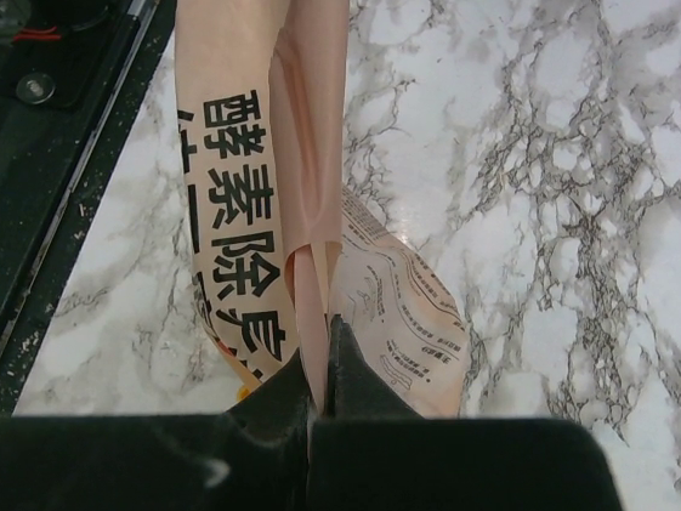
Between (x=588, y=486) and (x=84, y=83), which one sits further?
(x=84, y=83)

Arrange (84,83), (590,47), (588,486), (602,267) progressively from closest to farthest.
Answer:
1. (588,486)
2. (602,267)
3. (84,83)
4. (590,47)

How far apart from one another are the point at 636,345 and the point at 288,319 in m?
0.309

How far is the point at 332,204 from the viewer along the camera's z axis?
0.358 ft

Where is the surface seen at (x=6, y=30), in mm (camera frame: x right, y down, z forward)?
(-288, -194, 421)

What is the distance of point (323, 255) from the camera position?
0.107 metres

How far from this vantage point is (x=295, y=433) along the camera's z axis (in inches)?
2.73

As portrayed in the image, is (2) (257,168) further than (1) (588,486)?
Yes

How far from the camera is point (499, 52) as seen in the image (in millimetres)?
436

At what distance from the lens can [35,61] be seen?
410 mm

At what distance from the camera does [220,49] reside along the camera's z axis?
0.178 m

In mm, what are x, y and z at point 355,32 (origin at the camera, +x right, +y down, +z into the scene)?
(13, -202, 437)

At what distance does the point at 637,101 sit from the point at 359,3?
0.880 ft

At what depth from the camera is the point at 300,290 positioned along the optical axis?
4.16 inches

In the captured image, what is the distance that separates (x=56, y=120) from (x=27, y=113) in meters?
0.024

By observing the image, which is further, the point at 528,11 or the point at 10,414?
the point at 528,11

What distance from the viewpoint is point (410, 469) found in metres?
0.031

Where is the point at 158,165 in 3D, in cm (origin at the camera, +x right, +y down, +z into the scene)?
(-14.6, -7.2, 38.7)

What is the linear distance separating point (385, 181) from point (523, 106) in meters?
0.146

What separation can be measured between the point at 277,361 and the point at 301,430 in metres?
0.090

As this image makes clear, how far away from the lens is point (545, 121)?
0.412 meters

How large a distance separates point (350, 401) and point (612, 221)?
0.372 meters

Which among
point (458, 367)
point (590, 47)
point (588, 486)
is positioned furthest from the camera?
point (590, 47)
